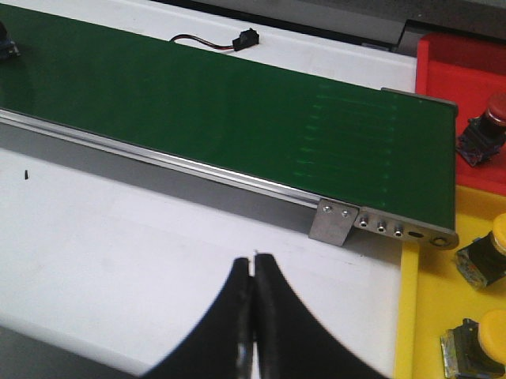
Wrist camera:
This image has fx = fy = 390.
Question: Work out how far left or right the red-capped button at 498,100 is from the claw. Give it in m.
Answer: right: 0.242

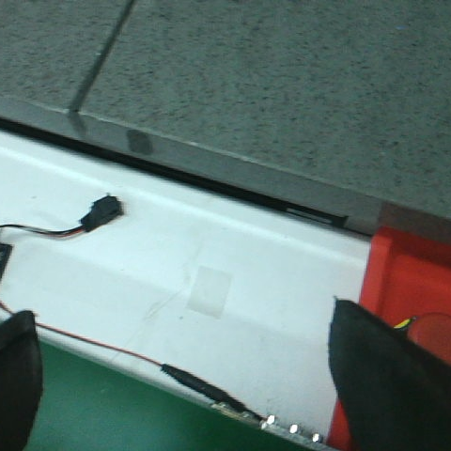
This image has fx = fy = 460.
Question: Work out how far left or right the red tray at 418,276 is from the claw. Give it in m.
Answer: right: 0.190

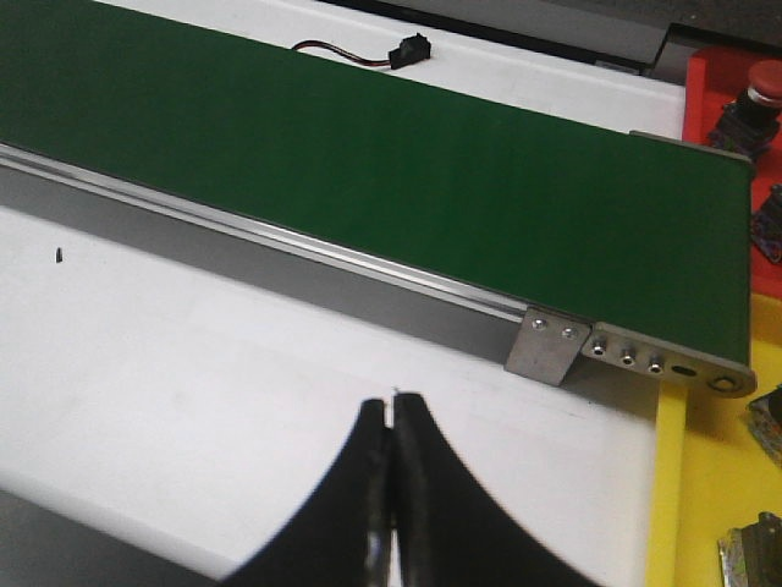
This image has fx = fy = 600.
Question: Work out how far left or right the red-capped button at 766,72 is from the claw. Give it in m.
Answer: right: 0.255

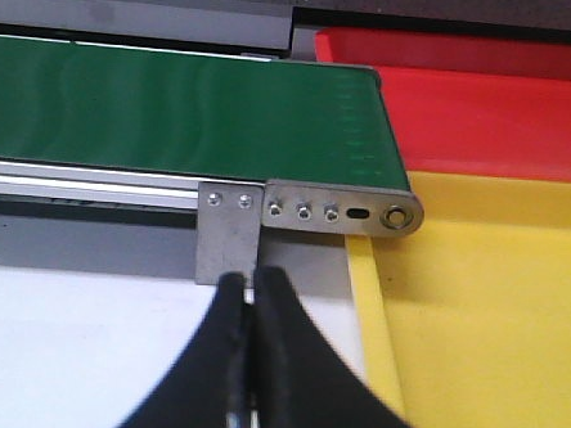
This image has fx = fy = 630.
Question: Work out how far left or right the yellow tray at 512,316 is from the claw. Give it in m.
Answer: right: 0.138

